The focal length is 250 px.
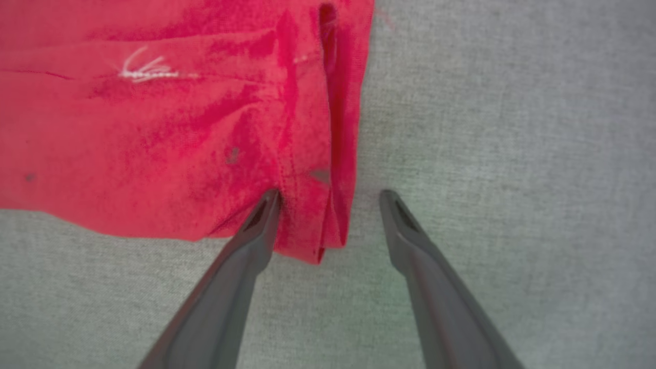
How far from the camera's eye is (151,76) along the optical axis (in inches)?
3.75

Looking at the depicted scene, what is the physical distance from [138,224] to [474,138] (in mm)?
141

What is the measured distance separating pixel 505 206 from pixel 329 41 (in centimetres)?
9.8

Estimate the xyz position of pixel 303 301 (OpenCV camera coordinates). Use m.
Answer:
(-0.010, 0.052, 0.110)

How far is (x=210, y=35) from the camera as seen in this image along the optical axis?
94 mm

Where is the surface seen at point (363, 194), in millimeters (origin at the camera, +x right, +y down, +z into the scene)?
(15, 5, 104)

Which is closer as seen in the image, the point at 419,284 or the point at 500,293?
the point at 419,284

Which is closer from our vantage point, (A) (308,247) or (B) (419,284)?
(B) (419,284)

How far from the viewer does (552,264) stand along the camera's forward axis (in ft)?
0.354

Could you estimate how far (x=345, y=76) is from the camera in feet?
0.315

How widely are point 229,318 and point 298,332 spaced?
0.062 m

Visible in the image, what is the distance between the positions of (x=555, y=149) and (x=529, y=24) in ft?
0.172

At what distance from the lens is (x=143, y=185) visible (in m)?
0.099

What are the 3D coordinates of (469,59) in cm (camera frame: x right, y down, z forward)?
(5.7, -4.9, 10.0)

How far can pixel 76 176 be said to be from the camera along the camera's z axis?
0.098 m

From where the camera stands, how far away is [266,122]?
0.097 meters

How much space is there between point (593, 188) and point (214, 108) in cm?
16.2

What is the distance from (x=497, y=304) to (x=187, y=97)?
0.157 metres

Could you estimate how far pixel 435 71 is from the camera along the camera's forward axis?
3.92 inches

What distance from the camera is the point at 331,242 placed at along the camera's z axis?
10.5 centimetres

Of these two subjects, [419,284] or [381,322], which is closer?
[419,284]
